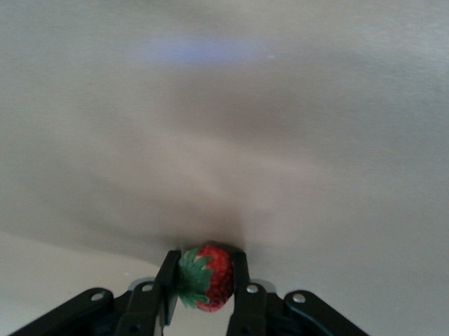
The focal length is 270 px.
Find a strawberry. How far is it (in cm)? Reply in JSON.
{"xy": [205, 285], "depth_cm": 13.0}
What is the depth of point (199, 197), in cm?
14.0
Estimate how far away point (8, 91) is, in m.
0.122
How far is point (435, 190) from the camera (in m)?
0.128
